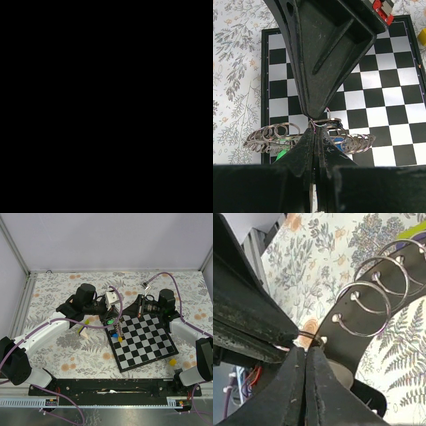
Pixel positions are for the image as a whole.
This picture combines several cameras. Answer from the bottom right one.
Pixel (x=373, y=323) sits 0.16 m from the camera.
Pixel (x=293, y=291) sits 0.61 m from the camera.
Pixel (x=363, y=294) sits 0.16 m from the camera.
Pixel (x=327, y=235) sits 0.58 m from the camera.
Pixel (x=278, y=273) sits 0.67 m from the camera.
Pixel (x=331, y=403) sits 0.09 m from the camera.
